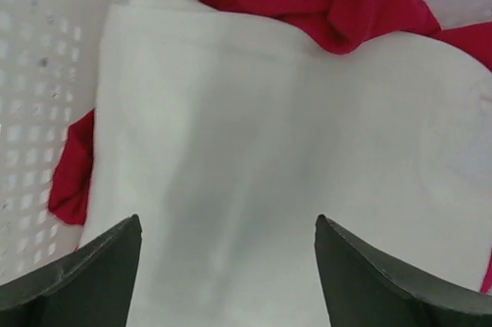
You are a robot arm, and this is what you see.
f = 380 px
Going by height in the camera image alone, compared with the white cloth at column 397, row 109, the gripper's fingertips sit lower.
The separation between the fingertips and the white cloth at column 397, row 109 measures 122 millimetres.
